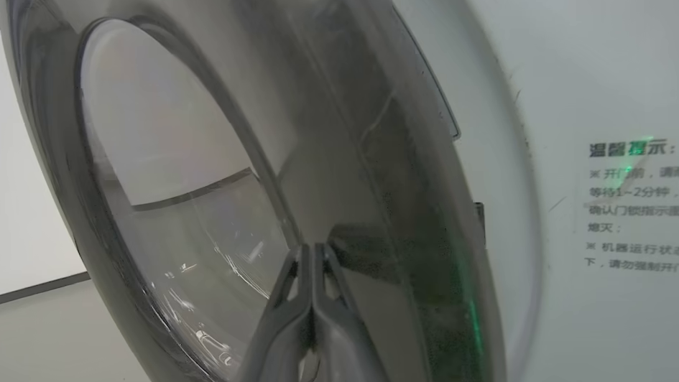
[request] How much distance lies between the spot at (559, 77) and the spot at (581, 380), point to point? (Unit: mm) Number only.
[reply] 144
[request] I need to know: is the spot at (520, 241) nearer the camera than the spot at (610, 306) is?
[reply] no
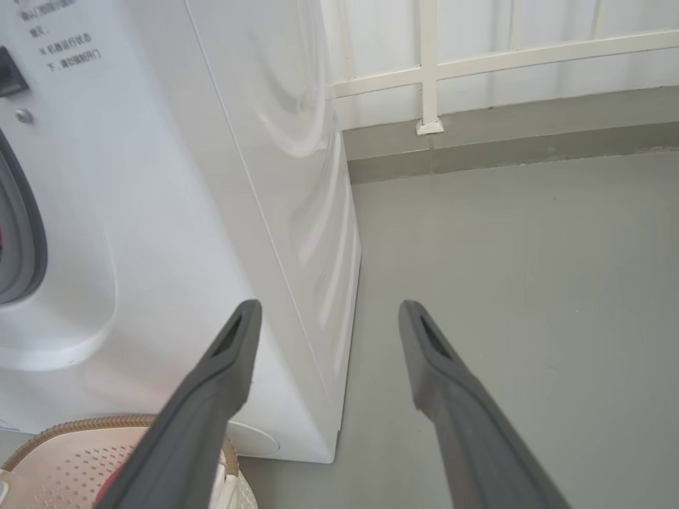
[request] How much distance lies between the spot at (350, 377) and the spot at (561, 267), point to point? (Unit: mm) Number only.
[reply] 452
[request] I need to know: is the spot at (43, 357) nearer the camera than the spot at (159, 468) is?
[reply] no
